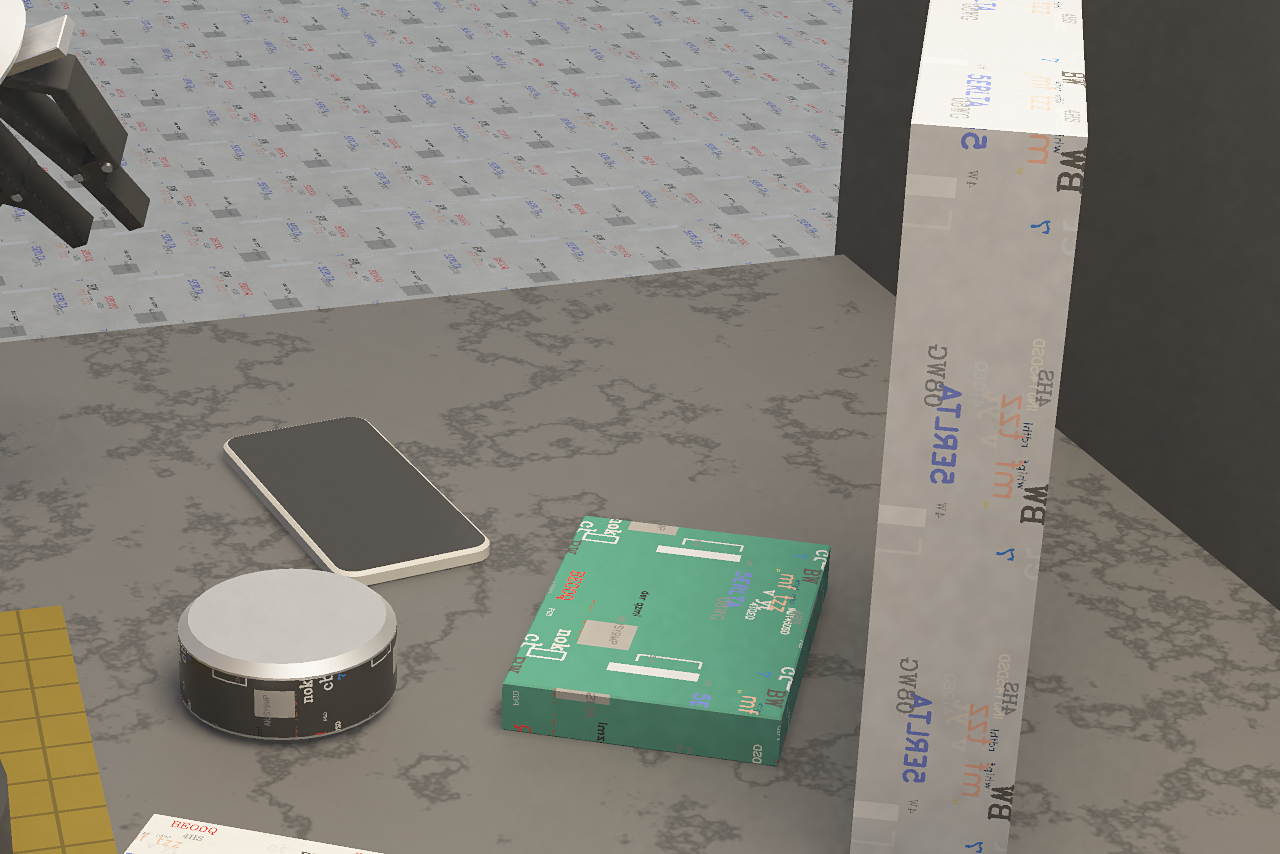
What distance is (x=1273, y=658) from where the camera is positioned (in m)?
1.08

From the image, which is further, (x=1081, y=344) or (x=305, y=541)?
(x=1081, y=344)

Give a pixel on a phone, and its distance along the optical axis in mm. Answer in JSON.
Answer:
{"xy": [355, 501], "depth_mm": 1164}

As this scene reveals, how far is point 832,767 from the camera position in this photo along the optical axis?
0.99 meters

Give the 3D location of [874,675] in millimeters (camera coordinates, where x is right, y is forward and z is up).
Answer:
(80, 886, -85)

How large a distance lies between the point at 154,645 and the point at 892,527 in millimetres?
347

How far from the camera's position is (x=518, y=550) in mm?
1145

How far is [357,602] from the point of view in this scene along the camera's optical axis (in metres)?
1.02

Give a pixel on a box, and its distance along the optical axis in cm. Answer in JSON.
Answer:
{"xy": [670, 641], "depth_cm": 103.1}

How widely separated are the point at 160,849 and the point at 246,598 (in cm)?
13.0

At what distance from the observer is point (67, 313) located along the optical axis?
355.6 cm

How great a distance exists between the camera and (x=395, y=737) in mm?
999

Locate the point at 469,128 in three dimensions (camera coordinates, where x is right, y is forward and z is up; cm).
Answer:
(-28.7, 435.5, 50.2)

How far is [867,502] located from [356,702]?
0.31m

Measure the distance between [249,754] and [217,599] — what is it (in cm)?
7.0

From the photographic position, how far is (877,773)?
0.90m

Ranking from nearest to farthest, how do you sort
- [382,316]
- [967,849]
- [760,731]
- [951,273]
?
[951,273], [967,849], [760,731], [382,316]

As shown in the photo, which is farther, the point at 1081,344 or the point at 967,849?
the point at 1081,344

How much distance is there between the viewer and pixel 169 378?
130.1cm
